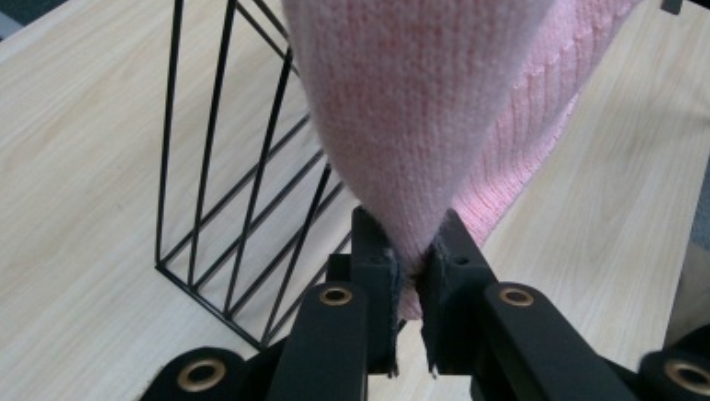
Along the viewing direction, how far away is point column 447, row 87? (Unit: centimeters) Answer in a sentence.
Answer:
It's roughly 6.4 centimetres from the lens.
Along the viewing direction, how far away is point column 549, row 337? (Unit: centimeters) Answer in a sentence.
Answer:
It's roughly 6.0 centimetres from the lens.
Along the viewing direction, how far away is point column 273, row 166? (Unit: centimeters) Answer in a sentence.
Answer:
It's roughly 33.2 centimetres from the lens.
Along the viewing direction, how far away is point column 10, row 138? (Unit: centimeters) Answer in a sentence.
Answer:
It's roughly 32.7 centimetres from the lens.
Along the viewing direction, how far away is point column 545, row 214? (Unit: centimeters) Answer in a sentence.
Answer:
It's roughly 32.9 centimetres from the lens.
